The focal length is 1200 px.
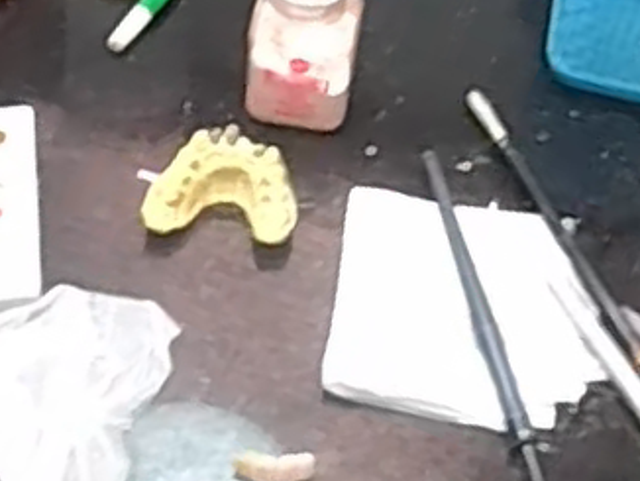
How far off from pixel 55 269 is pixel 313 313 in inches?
3.74

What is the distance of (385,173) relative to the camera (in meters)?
0.484

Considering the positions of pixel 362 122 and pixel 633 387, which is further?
pixel 362 122

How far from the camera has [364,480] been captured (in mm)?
399

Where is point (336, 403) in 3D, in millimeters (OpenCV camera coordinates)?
(6, 56, 416)

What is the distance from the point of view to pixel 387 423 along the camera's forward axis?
1.356ft

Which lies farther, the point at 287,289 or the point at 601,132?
the point at 601,132

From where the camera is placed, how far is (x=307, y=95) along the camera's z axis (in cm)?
47.3

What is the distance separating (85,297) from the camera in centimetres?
43.3

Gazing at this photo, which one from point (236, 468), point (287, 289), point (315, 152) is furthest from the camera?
point (315, 152)

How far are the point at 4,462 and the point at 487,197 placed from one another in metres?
0.209

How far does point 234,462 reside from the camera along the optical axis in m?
0.399

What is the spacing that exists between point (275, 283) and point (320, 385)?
0.158ft

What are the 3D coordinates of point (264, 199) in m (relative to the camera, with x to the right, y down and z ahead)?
(-0.021, -0.015, 0.448)

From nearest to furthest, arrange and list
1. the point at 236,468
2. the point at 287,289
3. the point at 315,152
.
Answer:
the point at 236,468 → the point at 287,289 → the point at 315,152

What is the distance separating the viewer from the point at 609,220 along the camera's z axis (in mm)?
472

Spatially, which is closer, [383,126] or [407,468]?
[407,468]

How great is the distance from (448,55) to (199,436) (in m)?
0.214

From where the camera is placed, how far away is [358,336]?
1.406 feet

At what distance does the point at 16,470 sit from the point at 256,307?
102 millimetres

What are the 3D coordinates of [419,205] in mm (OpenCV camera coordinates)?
(38, -14, 464)

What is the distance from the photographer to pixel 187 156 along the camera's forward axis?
0.452 meters

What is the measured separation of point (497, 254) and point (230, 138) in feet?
0.362
